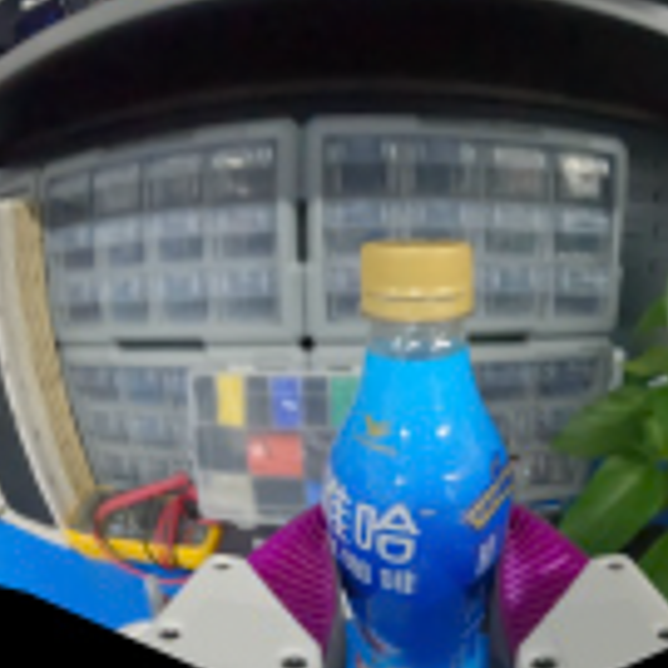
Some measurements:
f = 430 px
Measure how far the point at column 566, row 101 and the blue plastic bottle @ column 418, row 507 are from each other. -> 19.8 in
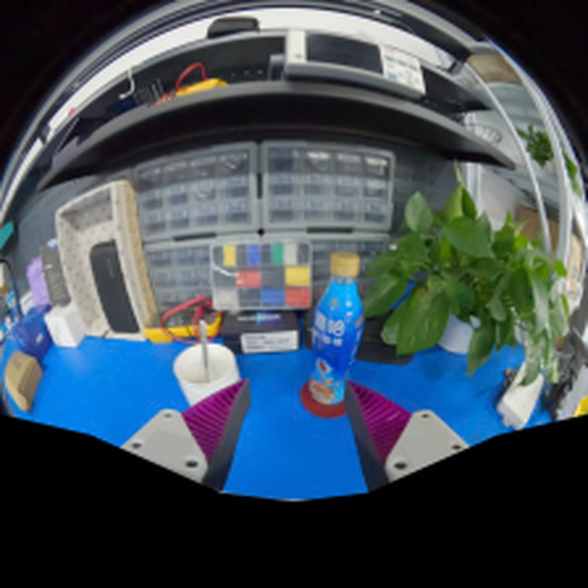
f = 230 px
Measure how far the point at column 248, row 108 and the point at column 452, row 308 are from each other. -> 17.3 in
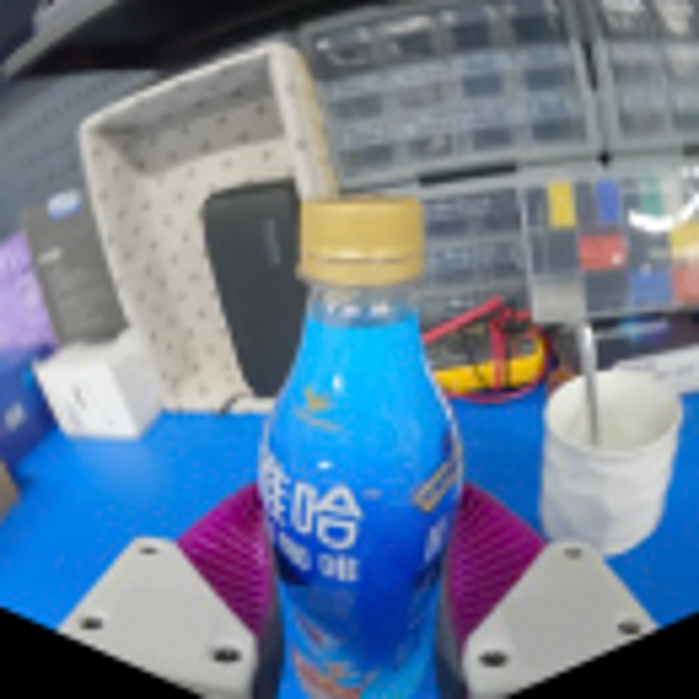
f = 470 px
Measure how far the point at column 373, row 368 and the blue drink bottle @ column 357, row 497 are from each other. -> 1.1 in
